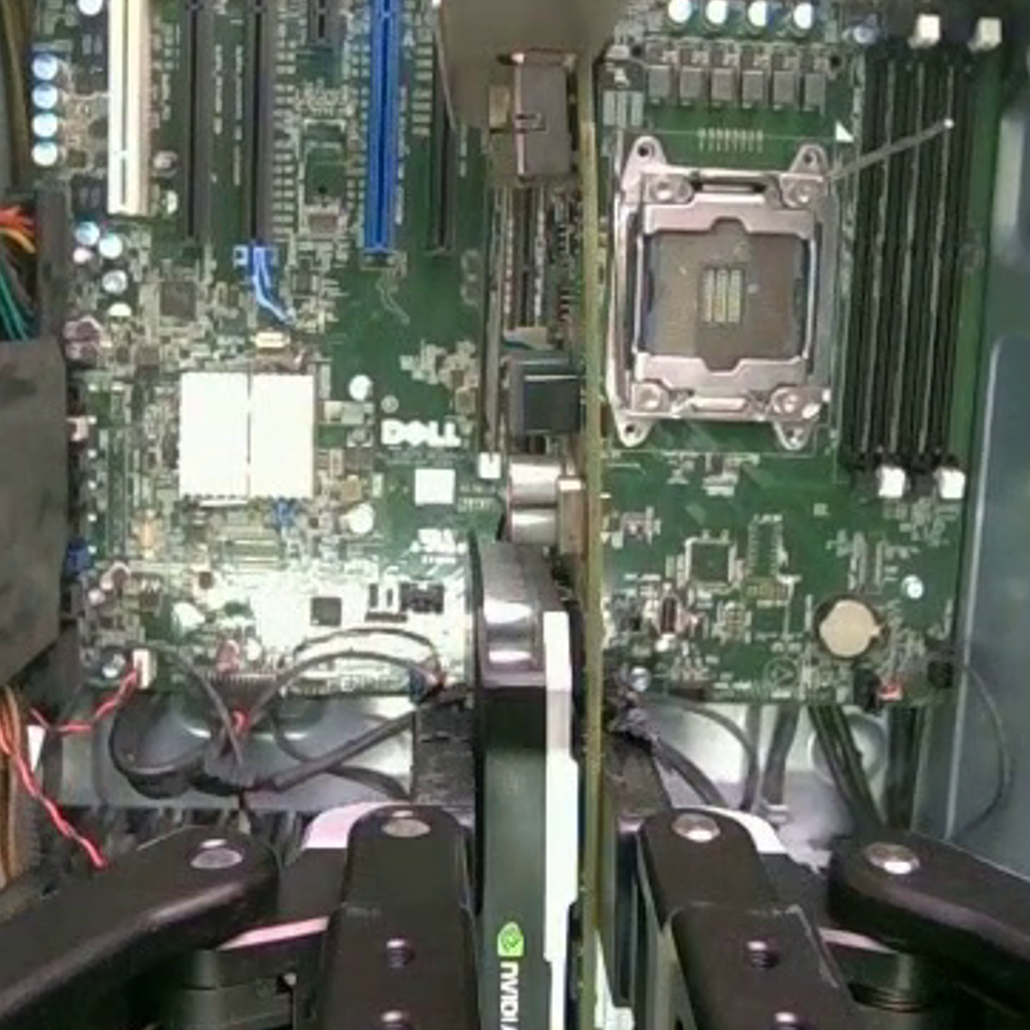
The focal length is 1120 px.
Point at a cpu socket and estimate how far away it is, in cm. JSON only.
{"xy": [721, 277], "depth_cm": 37.5}
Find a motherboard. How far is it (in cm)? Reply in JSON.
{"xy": [291, 240], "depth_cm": 37.2}
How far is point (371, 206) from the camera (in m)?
0.37
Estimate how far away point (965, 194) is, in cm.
37.6
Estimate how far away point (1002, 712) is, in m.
0.36
